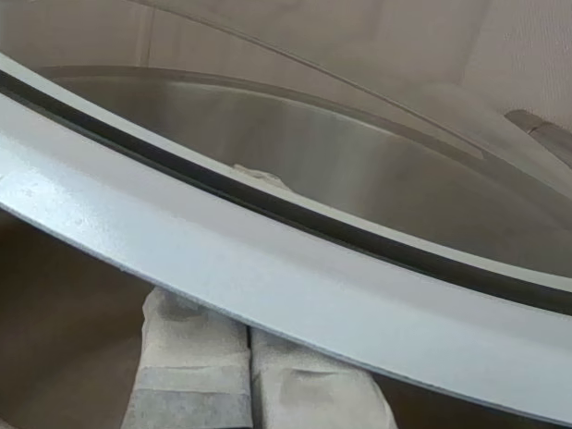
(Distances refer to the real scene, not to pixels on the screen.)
Point column 377, row 341 and point column 484, row 77 are 35.0 cm apart.
In the real scene, point column 313, row 369 and point column 544, row 391 are separated by 3.6 cm, point to point.
From the camera, point column 484, row 77 is more distant than point column 353, row 353 by 31.7 cm.
